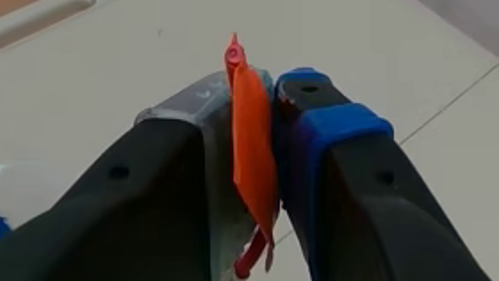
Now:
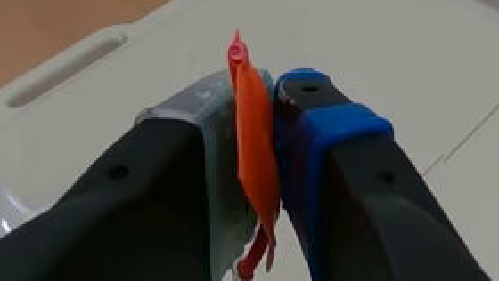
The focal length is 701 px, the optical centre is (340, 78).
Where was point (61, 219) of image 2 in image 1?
on the gripper
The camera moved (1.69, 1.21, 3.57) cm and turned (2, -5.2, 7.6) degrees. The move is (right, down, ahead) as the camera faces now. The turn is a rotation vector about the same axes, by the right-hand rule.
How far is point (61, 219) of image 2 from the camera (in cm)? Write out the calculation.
Match in image 1: it moves with the camera, so can't triangulate
Estimated depth ≈ 7.8 cm
